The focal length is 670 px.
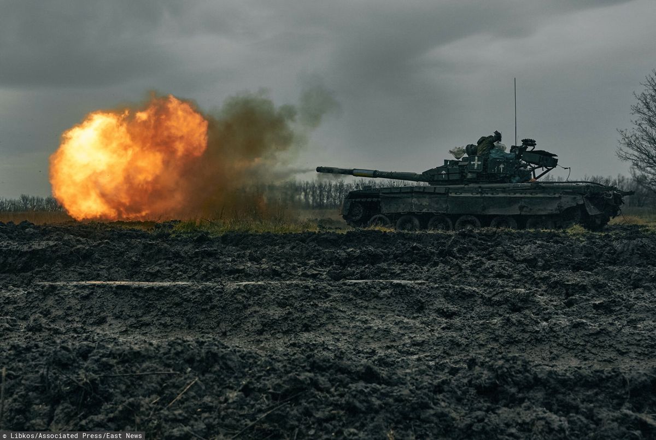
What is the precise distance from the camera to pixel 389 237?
50.8 ft

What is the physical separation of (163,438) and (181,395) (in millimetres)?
467

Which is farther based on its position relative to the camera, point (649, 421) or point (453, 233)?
point (453, 233)

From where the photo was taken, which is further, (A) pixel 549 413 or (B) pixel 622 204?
(B) pixel 622 204

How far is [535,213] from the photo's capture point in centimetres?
1972

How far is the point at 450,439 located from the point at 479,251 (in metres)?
7.98

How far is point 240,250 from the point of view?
40.9 ft

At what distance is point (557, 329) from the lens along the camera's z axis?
6855 mm

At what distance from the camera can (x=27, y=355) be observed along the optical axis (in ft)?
18.3

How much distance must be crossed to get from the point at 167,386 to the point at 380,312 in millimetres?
3184

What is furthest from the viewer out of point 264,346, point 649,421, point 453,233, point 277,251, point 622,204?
point 622,204

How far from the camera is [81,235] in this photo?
15.4 metres

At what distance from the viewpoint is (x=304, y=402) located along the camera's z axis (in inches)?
188

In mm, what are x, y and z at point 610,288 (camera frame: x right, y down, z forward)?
(3775, 912, 8906)

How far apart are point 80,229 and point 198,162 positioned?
843 cm

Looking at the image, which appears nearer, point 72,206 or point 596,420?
point 596,420

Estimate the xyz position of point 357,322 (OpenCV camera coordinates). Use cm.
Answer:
(31, 109, 711)

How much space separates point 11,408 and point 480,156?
18541 mm

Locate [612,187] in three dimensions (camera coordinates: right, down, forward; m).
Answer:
(8.77, -0.99, 20.58)

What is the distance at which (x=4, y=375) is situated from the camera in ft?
16.2

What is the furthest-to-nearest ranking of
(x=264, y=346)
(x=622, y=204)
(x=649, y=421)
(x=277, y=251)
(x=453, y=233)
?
(x=622, y=204), (x=453, y=233), (x=277, y=251), (x=264, y=346), (x=649, y=421)

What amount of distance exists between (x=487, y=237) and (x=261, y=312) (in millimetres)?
8870

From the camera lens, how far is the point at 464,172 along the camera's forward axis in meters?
21.8
